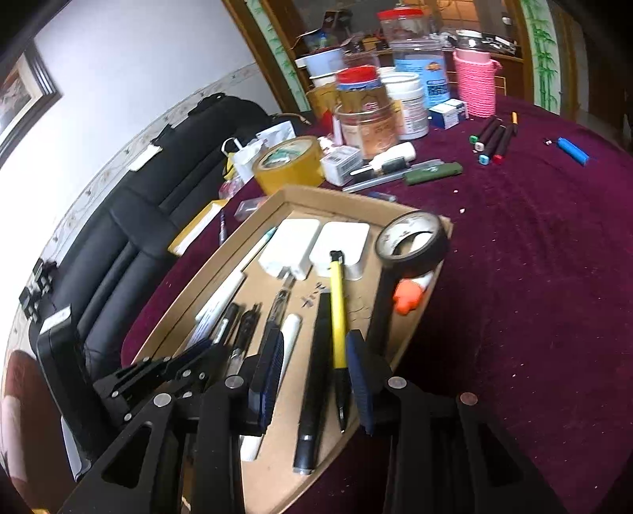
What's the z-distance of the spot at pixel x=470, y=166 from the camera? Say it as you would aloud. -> ten inches
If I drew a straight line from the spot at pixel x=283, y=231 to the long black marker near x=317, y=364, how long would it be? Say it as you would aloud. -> five inches
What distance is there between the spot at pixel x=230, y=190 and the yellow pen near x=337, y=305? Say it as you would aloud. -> thirty-eight inches
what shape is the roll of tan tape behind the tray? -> It's a thick ring with a round hole through the middle.
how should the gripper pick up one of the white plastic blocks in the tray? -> Close the jaws gently on two opposite sides and lift straight up, keeping clear of the pens next to it.
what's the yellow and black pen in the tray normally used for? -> writing or drawing
